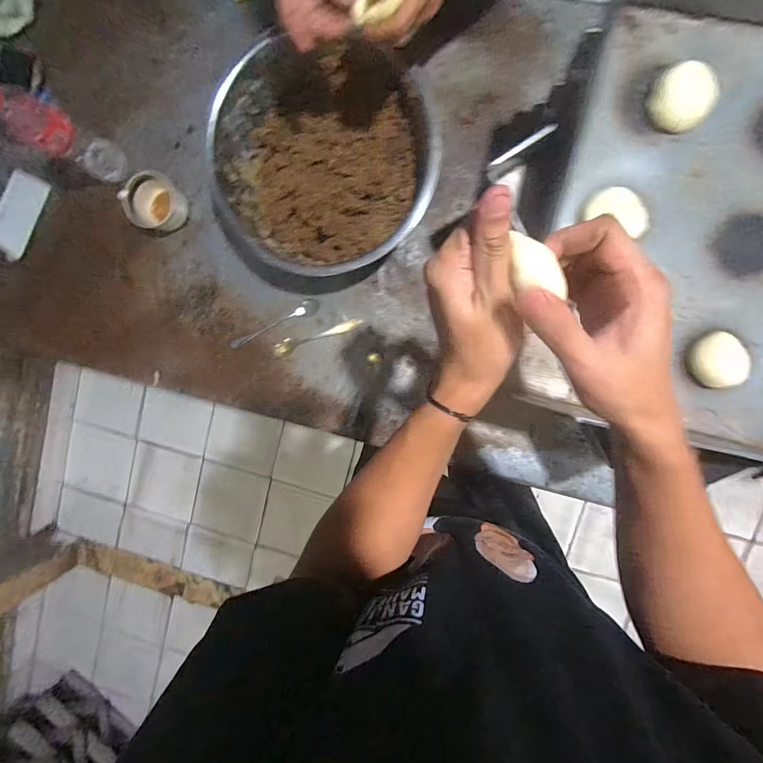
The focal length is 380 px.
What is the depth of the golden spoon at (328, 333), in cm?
71.1
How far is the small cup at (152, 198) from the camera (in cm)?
69.8
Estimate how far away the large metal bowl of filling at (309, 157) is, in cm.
62.8
